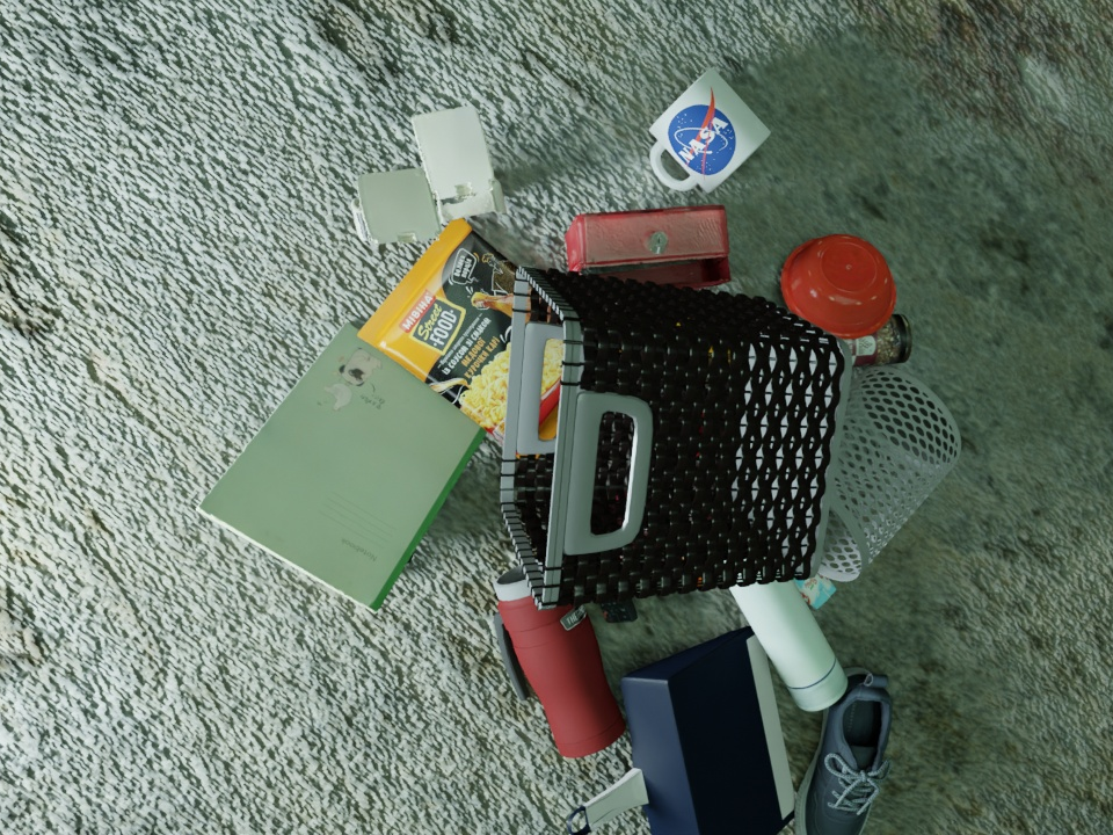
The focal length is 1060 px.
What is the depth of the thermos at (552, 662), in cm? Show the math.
Edges: (517, 567), (583, 757)
Actual size parallel to the image plane ≈ 21.2 cm
Apparent size = √((583 - 517)² + (757 - 567)²) = 201 px
Distance from the camera = focal length · actual size / apparent size = 1060 · 21.2 / 201 = 111.8 cm
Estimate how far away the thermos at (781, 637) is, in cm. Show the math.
Edges: (757, 584), (830, 707)
Actual size parallel to the image plane ≈ 15.5 cm
Apparent size = √((830 - 757)² + (707 - 584)²) = 143 px
Distance from the camera = focal length · actual size / apparent size = 1060 · 15.5 / 143 = 114.9 cm
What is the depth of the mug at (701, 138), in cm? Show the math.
Edges: (659, 181), (743, 100)
Actual size parallel to the image plane ≈ 12.2 cm
Apparent size = √((743 - 659)² + (181 - 100)²) = 117 px
Distance from the camera = focal length · actual size / apparent size = 1060 · 12.2 / 117 = 110.5 cm
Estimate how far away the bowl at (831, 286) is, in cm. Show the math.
Edges: (780, 286), (896, 286)
Actual size parallel to the image plane ≈ 12.4 cm
Apparent size = 896 - 780 = 116 px
Distance from the camera = focal length · actual size / apparent size = 1060 · 12.4 / 116 = 113.3 cm
